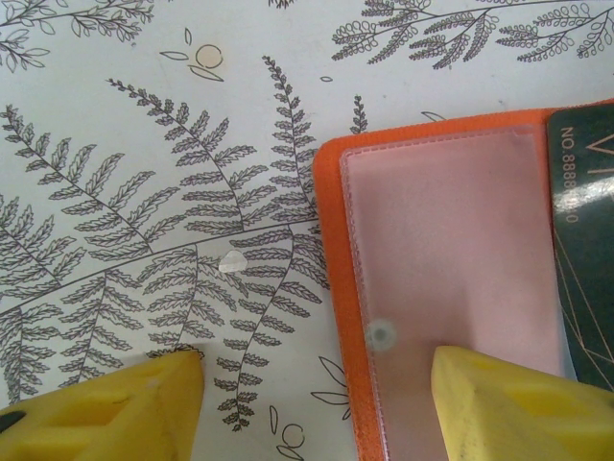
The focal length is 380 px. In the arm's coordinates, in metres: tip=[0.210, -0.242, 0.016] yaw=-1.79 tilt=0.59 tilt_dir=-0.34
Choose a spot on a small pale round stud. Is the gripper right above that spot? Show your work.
Small pale round stud: at (381, 334)
Going straight down, the gripper lands at: (316, 364)
Offset right in the image: about 0.017 m
Offset up in the image: about 0.007 m
Image right, in the arm's axes = (cos(yaw), sin(yaw)) = (cos(-1.79), sin(-1.79)) = (-0.217, -0.976)
Image up, in the arm's axes = (-sin(yaw), cos(yaw)) = (0.976, -0.217)
Move = offset right * image right + offset up * image up = 0.017 * (-0.217, -0.976) + 0.007 * (0.976, -0.217) = (0.003, -0.018) m
Target = tip + move = (0.210, -0.242) + (0.003, -0.018) = (0.213, -0.260) m
Length of the move = sqrt(0.003^2 + (-0.018)^2) = 0.018 m
Lined up (within 0.02 m)? 0.018 < 0.02, so yes
